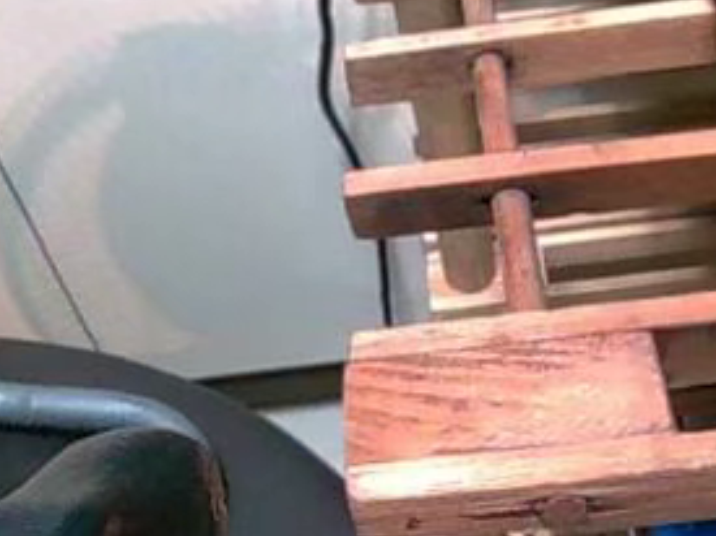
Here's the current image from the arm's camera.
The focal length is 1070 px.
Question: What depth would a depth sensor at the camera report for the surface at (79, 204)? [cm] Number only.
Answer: 80.4

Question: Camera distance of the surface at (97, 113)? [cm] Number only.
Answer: 74.6

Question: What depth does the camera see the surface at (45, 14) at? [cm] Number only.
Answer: 69.4

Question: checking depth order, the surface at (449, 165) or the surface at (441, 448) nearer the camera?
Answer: surface at (441, 448)

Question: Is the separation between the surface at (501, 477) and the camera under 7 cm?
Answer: Nope

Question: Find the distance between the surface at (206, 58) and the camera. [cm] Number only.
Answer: 70.6

